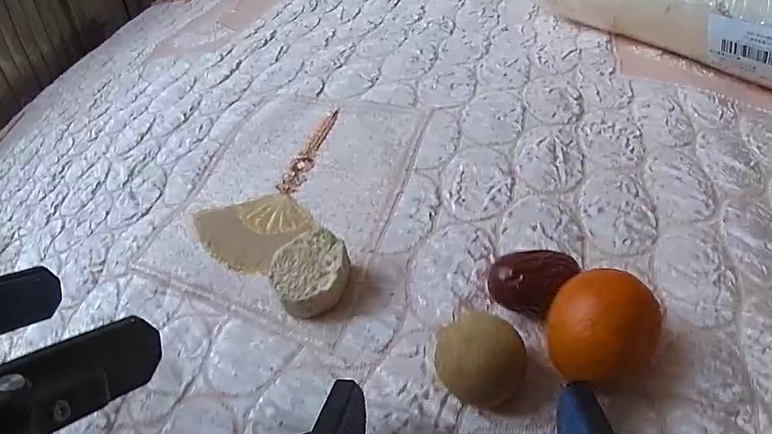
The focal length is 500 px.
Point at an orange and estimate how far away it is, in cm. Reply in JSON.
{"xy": [603, 323], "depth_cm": 11.4}
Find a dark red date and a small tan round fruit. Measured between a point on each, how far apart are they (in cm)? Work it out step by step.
Dark red date: pixel (532, 279), depth ≈ 14.0 cm
Small tan round fruit: pixel (479, 358), depth ≈ 12.3 cm
Gap across the image ≈ 2.5 cm
Depth gap = 14.0 - 12.3 = 1.7 cm
Straight-line distance = √(gap across the image² + depth gap²) = √(2.5² + 1.7²) = 3.0 cm
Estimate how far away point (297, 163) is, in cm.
21.5
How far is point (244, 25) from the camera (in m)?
0.354
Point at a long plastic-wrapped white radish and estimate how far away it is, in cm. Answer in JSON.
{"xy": [757, 35], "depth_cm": 19.6}
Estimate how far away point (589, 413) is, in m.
0.101
